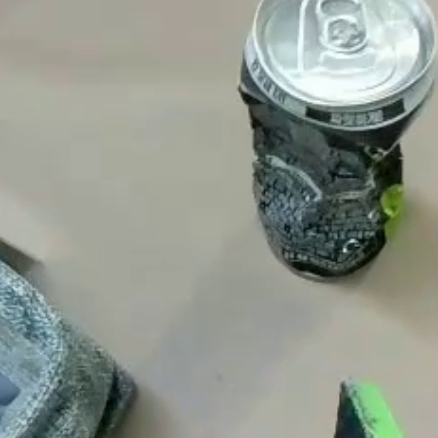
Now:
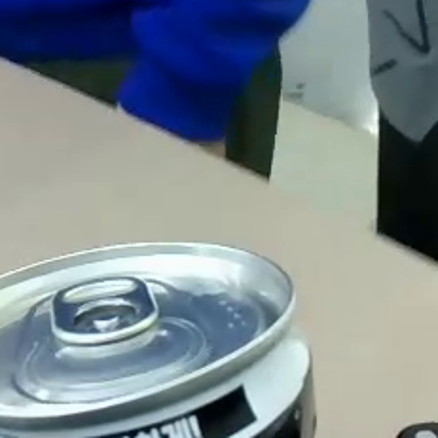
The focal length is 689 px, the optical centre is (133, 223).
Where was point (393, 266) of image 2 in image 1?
out of view
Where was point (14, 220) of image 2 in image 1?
out of view
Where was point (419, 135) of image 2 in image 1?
out of view
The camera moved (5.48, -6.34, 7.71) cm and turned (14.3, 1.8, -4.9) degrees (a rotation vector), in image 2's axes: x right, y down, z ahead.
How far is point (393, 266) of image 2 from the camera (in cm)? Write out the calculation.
Match in image 1: out of view, so can't triangulate
Estimated depth ≈ 31.5 cm
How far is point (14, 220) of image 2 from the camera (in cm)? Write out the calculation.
Match in image 1: out of view, so can't triangulate
Estimated depth ≈ 37.1 cm
